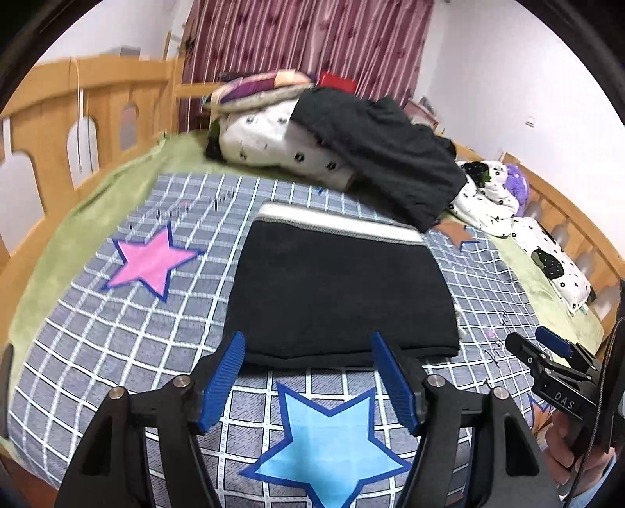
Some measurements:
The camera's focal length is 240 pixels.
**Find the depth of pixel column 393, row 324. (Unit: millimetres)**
Approx. 281mm.

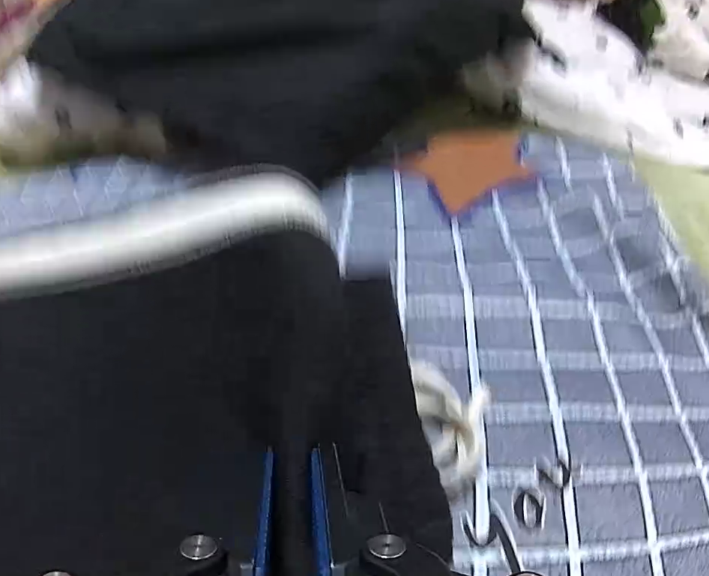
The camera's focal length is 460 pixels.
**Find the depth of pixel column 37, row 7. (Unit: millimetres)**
Approx. 502mm.

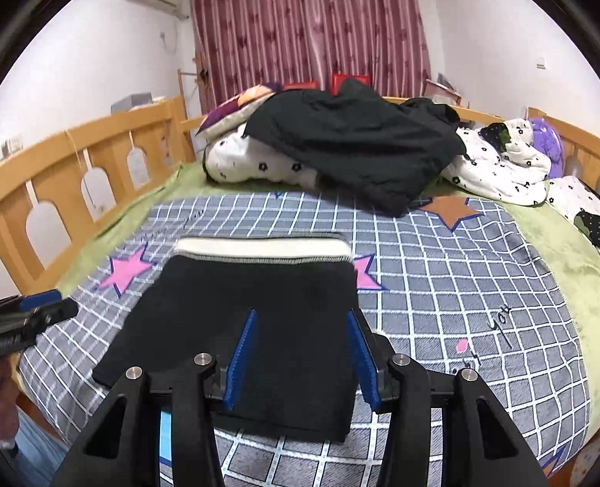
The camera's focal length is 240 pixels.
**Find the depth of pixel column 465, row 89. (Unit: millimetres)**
Approx. 1388mm.

